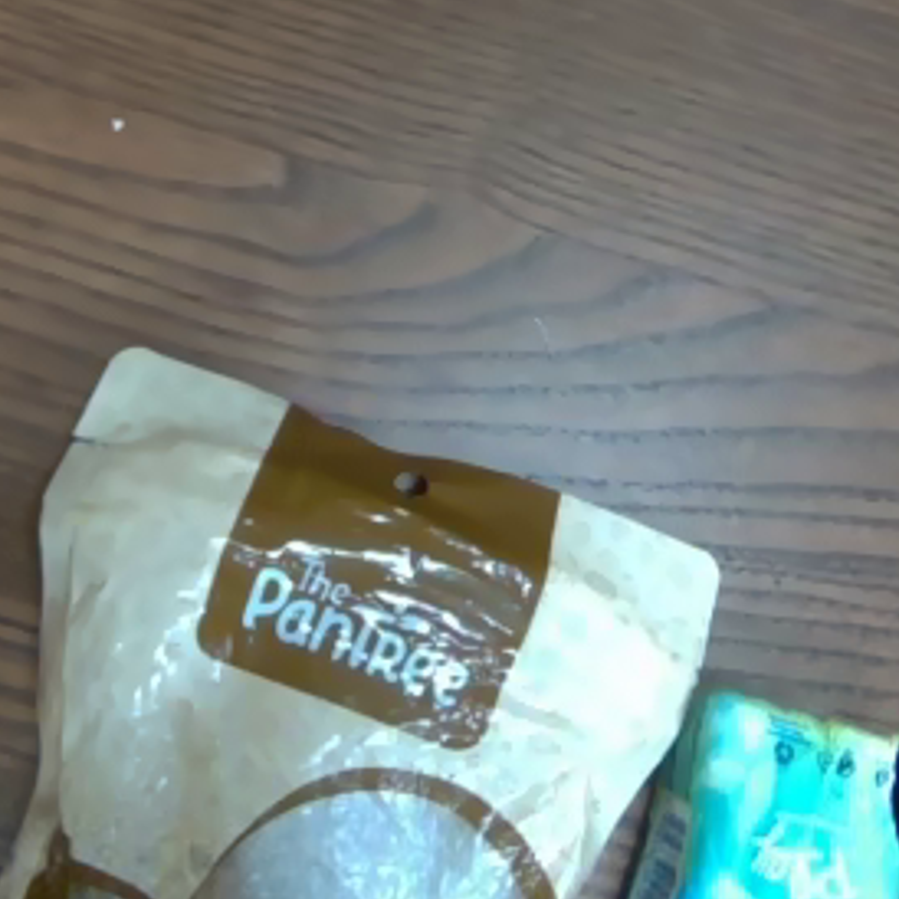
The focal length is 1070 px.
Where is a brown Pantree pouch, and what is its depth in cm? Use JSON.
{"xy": [372, 644], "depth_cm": 22.9}
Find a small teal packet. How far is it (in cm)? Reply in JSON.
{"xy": [775, 867], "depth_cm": 22.9}
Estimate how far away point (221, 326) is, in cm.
26.4
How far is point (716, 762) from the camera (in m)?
0.234
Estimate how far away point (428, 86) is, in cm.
27.9
